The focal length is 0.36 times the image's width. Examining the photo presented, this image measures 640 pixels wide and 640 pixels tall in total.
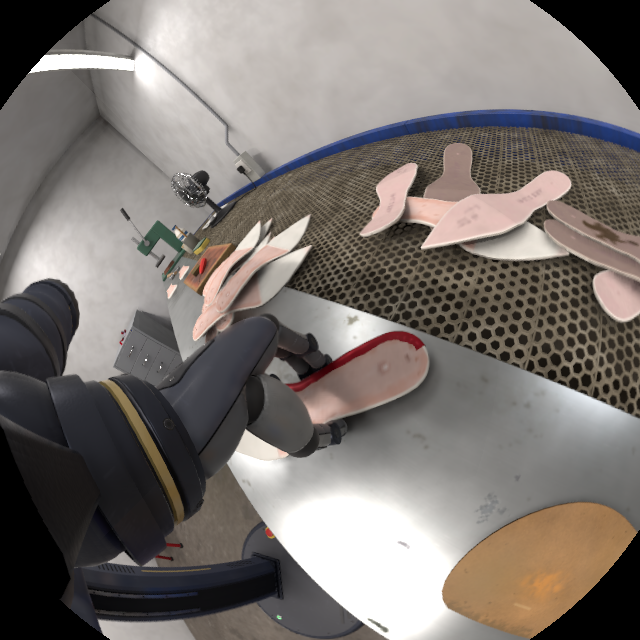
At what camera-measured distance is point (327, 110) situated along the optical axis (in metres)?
0.56

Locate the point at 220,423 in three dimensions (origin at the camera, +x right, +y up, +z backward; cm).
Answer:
(-3.5, -3.6, -7.0)

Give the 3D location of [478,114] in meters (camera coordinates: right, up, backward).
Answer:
(0.341, 0.442, -0.266)

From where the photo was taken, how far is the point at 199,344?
424 mm

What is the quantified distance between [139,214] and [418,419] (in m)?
2.83

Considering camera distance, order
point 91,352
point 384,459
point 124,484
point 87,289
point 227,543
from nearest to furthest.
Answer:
point 124,484
point 384,459
point 227,543
point 87,289
point 91,352

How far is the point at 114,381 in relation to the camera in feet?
0.18

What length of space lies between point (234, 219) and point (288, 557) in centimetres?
129.9

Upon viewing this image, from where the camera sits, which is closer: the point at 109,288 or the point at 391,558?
the point at 391,558

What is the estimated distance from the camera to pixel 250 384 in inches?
3.65

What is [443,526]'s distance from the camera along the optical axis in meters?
0.09

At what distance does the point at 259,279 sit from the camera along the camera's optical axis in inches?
14.75

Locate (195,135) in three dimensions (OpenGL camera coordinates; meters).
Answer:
(-0.785, 1.164, -0.971)

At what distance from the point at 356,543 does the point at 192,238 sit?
1.26 metres

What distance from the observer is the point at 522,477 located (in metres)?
0.08

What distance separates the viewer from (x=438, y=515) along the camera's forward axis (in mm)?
100

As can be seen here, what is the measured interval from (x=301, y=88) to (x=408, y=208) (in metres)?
0.71

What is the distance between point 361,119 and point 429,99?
0.25 m

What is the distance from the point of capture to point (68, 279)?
53.45 inches

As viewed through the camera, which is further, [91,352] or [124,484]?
[91,352]

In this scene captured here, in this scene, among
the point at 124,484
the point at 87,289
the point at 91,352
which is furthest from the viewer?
the point at 91,352

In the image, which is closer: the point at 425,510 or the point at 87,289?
the point at 425,510

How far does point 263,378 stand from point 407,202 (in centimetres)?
27.0
